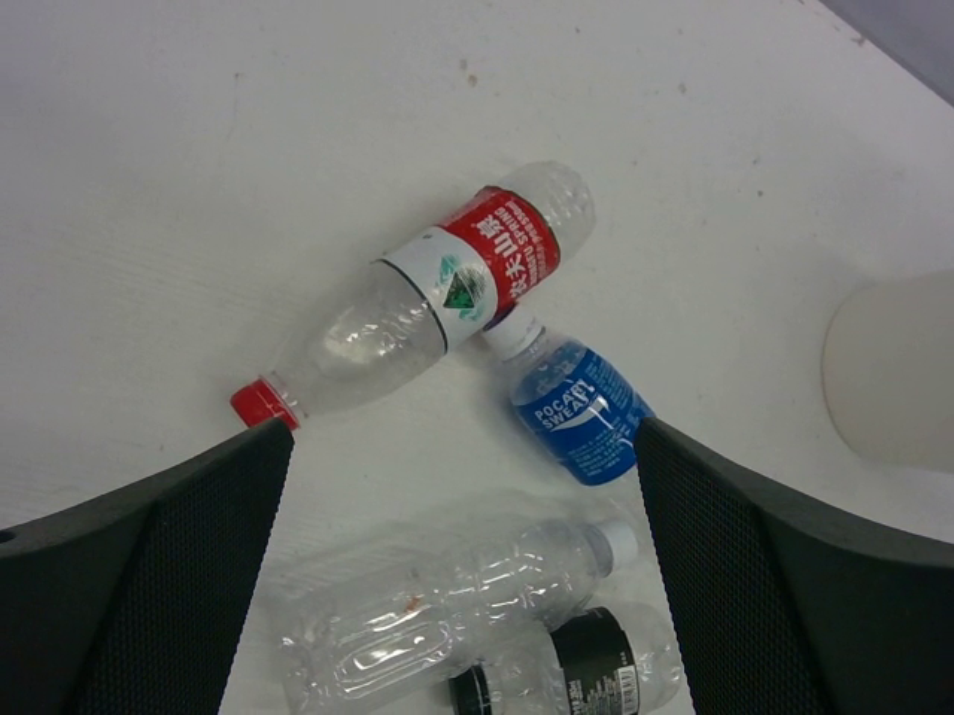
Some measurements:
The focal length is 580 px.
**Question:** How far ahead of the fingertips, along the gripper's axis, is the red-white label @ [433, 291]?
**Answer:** ~0.139 meters

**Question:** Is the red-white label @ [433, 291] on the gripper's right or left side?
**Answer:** Left

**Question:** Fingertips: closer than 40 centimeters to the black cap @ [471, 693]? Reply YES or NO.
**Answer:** YES

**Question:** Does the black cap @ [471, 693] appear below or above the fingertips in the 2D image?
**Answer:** Below

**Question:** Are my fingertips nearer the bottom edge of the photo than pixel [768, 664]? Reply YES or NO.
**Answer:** NO

